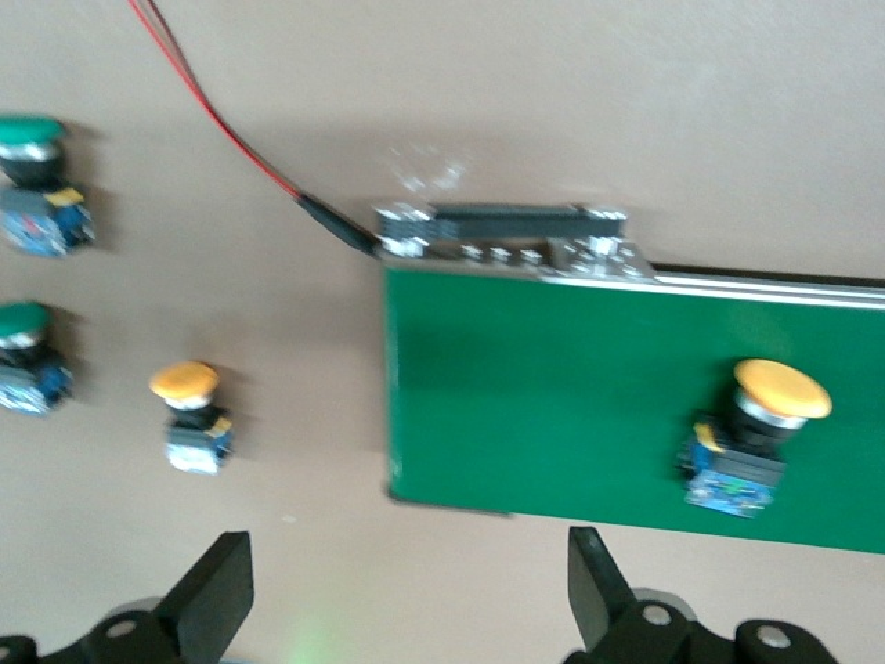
In pixel coordinates with the origin at the top-left and y increasing downward, which has the smaller y value: the yellow-capped button seen at x=776, y=386 or the green button seen at x=32, y=125?
(A) the yellow-capped button
(B) the green button
(B) the green button
Would a gripper starting at the right edge of the image have more or less risk of hitting the green button seen at x=32, y=125 than one at the left edge?
(A) more
(B) less
(B) less
Suppose the robot picks up the green button seen at x=32, y=125, then the yellow-capped button seen at x=776, y=386. Which way does its hand move between the picks, left or right?
(A) left
(B) right
(B) right
If the photo is rotated 90 degrees clockwise, which ends up farther right: the yellow-capped button seen at x=776, y=386 or the green button seen at x=32, y=125?
(A) the green button
(B) the yellow-capped button
(A) the green button
To find the yellow-capped button seen at x=776, y=386 in a copy of this photo flipped top-to-bottom, should you look on the left or right?
(A) right
(B) left
(A) right
